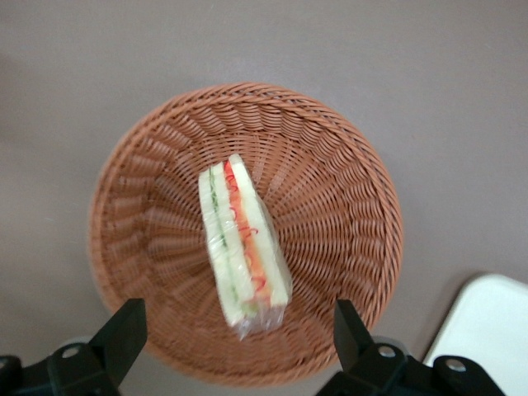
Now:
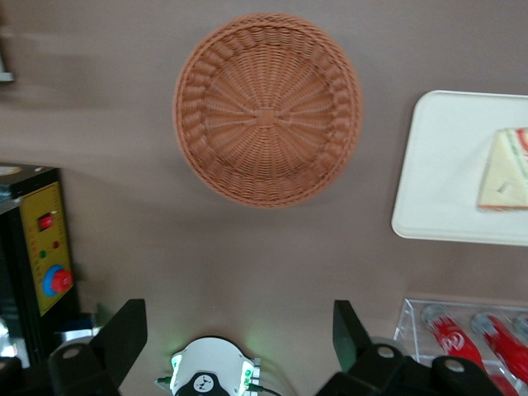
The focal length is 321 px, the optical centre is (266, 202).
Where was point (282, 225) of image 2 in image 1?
out of view
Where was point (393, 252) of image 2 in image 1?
out of view
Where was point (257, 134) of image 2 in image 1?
hidden
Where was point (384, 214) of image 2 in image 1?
out of view
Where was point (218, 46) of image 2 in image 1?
[205, 114]
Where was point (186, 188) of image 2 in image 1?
[86, 297]
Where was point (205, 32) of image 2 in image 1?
[195, 87]
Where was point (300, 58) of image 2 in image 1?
[323, 170]
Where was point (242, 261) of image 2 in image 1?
out of view
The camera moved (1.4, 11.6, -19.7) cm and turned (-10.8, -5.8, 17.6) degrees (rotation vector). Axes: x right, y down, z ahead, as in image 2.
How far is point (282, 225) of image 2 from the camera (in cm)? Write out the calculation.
In image 1: out of view, so can't triangulate
Depth ~ 61.7 cm
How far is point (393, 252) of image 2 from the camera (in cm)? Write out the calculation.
In image 1: out of view, so can't triangulate
Depth ~ 62.6 cm
